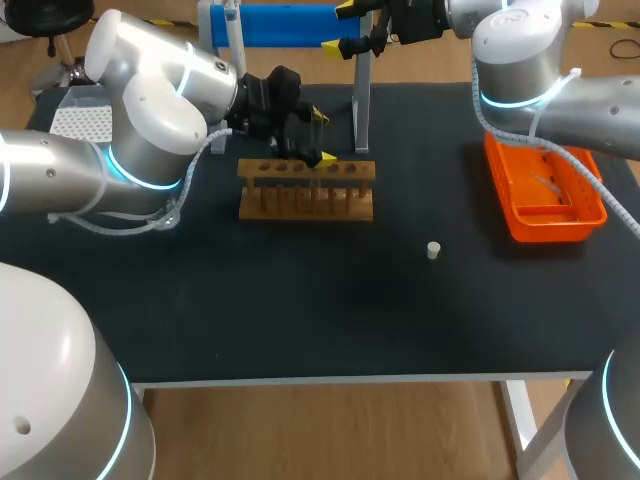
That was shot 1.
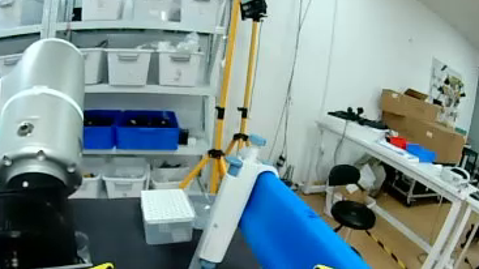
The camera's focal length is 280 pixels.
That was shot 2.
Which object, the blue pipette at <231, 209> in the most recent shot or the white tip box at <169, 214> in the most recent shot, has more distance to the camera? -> the white tip box
